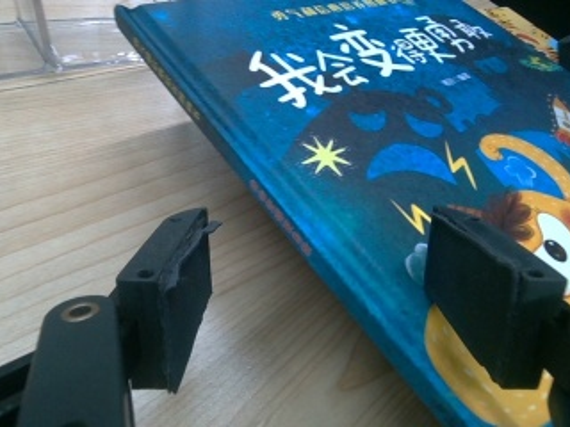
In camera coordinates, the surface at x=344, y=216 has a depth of 10 centimetres.
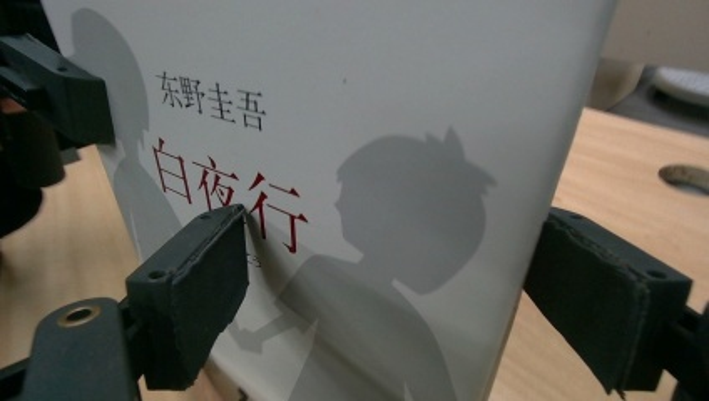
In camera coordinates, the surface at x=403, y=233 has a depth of 7 centimetres.
